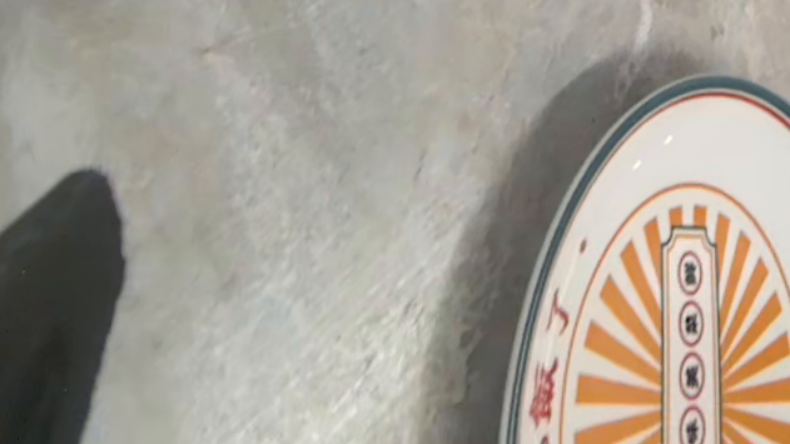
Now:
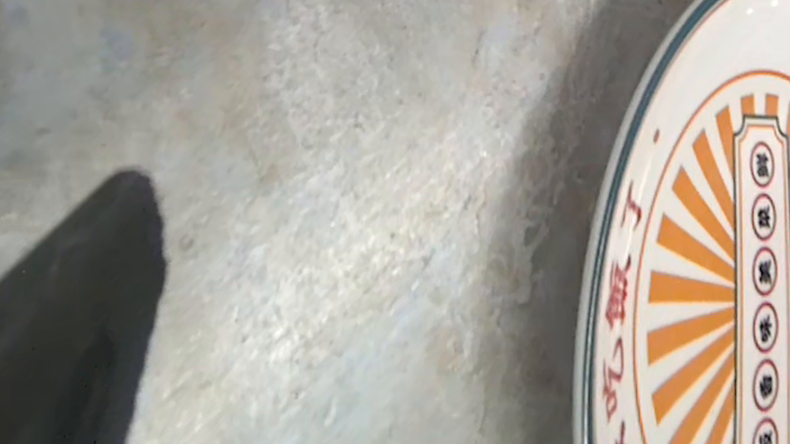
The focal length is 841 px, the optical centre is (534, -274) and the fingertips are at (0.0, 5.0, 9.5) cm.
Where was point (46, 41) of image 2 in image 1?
[48, 167]
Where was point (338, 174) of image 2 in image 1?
[291, 282]
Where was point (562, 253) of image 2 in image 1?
[495, 356]
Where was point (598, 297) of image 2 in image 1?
[522, 397]
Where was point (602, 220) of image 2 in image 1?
[526, 324]
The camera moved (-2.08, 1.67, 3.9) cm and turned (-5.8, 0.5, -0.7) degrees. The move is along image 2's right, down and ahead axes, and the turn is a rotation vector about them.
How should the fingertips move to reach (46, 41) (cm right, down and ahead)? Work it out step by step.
In image 1: (48, 167)
Lens distortion: small, but non-square pixels can throw off triangulation
Depth ≈ 14.3 cm
Right of the camera ≈ -8.3 cm
Down from the camera ≈ 5.0 cm
From the fingertips = (right, down, depth) - fingertips = (-8.3, 5.0, 14.3) - (0.0, 5.0, 9.5) = (-8.3, 0.0, 4.8) cm
Would the fingertips close on that exact spot? no
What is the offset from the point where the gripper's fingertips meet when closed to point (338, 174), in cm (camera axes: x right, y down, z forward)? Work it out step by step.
In image 1: (291, 282)
Lens distortion: small
With the camera's turn undone = (291, 282) rotated by (5.8, -0.5, 0.7) degrees = (291, 165)
Parallax in x = 291 - 338 = -47 px
Pixels from centre = 291 - 534 = -243 px
Depth = (focal length · move right - pixels from centre · move ahead) / parallax = (841 · (-2.08) - (-243) · 3.9) / (-47) = (-1749.28 - (-947.7)) / (-47) = -801.58 / (-47) = 17.1 cm
Right of the camera ≈ -4.0 cm
Down from the camera ≈ 8.5 cm
From the fingertips = (right, down, depth) - fingertips = (-4.0, 8.5, 17.1) - (0.0, 5.0, 9.5) = (-4.0, 3.5, 7.6) cm
Would the fingertips close on that exact spot? no
